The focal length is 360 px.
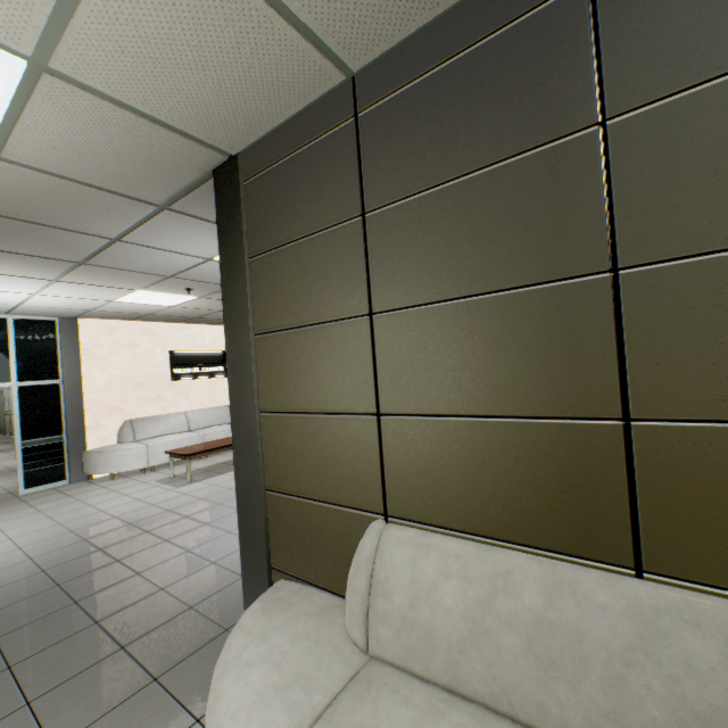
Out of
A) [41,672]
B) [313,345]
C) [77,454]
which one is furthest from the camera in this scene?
[77,454]

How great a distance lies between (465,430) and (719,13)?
59.4 inches

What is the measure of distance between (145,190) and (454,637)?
333cm

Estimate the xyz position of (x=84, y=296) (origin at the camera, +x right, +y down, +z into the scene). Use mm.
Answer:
(-4384, -1063, 5715)

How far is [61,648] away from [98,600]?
587 millimetres

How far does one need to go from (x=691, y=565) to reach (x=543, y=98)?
5.40 ft

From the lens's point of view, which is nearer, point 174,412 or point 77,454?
point 77,454

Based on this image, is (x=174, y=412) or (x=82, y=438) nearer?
(x=82, y=438)

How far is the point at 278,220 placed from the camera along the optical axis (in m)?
2.19

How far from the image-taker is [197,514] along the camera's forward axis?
5.01m

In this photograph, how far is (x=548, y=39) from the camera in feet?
4.29

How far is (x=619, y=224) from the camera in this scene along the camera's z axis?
3.96ft

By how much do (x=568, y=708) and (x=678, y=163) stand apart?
1703 mm

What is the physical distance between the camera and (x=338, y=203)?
1911 mm

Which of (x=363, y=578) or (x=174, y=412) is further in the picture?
(x=174, y=412)

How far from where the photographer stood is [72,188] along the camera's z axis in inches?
103

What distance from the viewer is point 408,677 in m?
1.43

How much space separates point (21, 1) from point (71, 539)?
5.26 m

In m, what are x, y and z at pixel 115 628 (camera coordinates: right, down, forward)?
(-1.90, 2.02, 2.78)

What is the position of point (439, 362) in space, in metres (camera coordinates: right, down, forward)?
(0.33, -0.01, 1.60)

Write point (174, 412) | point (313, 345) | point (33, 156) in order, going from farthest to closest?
point (174, 412)
point (33, 156)
point (313, 345)

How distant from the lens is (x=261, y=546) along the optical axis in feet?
7.73

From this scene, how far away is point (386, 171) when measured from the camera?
1.73 metres
